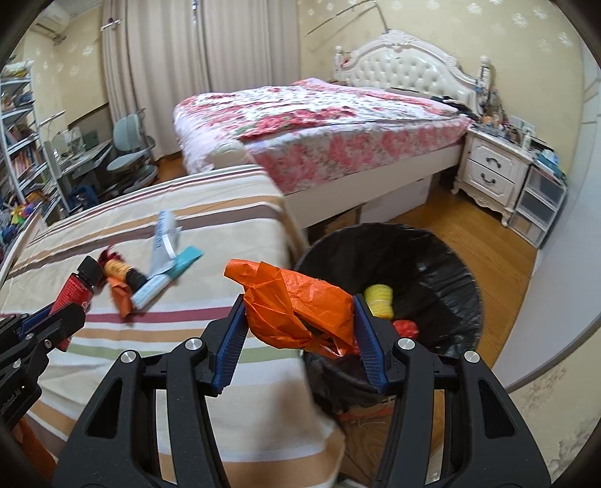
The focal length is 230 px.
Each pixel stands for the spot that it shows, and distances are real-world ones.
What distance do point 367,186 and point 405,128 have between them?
1.068 feet

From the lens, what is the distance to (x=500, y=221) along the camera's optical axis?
122.7 cm

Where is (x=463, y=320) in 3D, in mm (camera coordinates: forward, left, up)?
(240, -215, -103)

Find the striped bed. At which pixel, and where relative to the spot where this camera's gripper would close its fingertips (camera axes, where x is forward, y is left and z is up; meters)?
(157, 338), offset (0.029, 0.124, -0.045)

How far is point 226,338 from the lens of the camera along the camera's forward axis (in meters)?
0.08

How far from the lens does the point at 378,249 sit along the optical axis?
1.253 ft

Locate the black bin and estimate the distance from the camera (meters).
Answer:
(443, 270), 0.313 meters

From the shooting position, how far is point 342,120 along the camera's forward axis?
29.35 inches

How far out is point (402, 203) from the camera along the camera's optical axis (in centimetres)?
125.2

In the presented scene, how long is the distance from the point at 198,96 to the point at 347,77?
1.72 metres

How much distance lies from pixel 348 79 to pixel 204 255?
283.9 centimetres

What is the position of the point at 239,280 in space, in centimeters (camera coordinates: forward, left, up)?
(10.5, 2.9, -1.8)

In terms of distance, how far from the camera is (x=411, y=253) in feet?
1.18

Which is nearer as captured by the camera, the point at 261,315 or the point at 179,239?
the point at 261,315

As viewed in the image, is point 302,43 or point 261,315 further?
point 302,43

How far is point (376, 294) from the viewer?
0.37 meters

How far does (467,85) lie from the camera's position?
118.4 cm

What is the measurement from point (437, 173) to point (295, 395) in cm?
168.6
